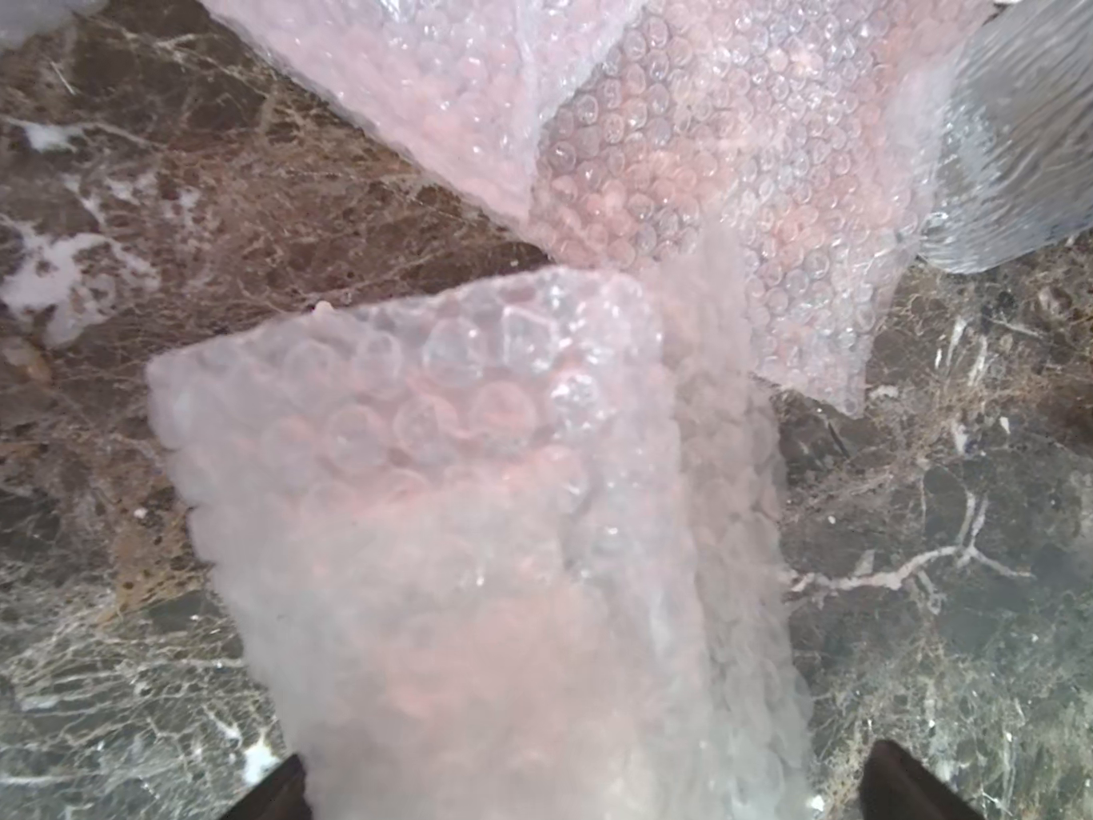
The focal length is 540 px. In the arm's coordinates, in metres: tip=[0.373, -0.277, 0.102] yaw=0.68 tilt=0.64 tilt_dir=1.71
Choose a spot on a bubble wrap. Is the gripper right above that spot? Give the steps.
Bubble wrap: pixel (748, 114)
Spot straight below the gripper: (502, 651)
Gap right in the picture ≈ 0.087 m
Gap up in the picture ≈ 0.179 m
Picture right, in the arm's axes = (cos(yaw), sin(yaw)) = (cos(0.68), sin(0.68)) = (0.778, 0.629)
Picture up, in the arm's axes = (-sin(yaw), cos(yaw)) = (-0.629, 0.778)
Move = gap right * picture right + gap up * picture up = 0.087 * (0.778, 0.629) + 0.179 * (-0.629, 0.778) = (-0.045, 0.194) m
Goal = tip + move = (0.373, -0.277) + (-0.045, 0.194) = (0.328, -0.083) m
Length of the move = sqrt((-0.045)^2 + 0.194^2) = 0.199 m
Lined up (within 0.02 m)? 0.199 >= 0.02, so no
